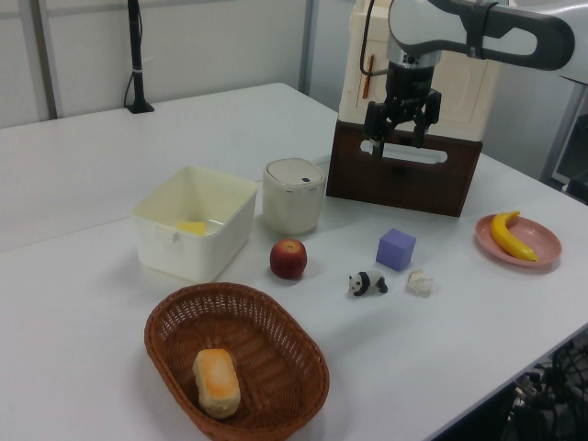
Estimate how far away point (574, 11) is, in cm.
61.5
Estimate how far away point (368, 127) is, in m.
0.960
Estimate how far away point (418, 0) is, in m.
0.716
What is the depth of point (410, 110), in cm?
96.1
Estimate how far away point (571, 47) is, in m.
0.617
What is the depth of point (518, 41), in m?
0.644
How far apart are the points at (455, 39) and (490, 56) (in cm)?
5.1
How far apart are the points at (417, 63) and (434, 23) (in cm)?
16.8
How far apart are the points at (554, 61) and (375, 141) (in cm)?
37.9
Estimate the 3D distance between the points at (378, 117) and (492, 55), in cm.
27.6
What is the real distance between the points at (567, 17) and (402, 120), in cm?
37.2
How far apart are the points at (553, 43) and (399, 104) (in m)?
0.339
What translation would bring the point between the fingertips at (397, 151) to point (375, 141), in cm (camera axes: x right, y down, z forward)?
-4.6, -1.2, -4.2
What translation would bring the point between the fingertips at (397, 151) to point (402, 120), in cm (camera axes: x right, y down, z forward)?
0.0, -4.6, -5.0
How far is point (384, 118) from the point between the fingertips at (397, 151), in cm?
7.3
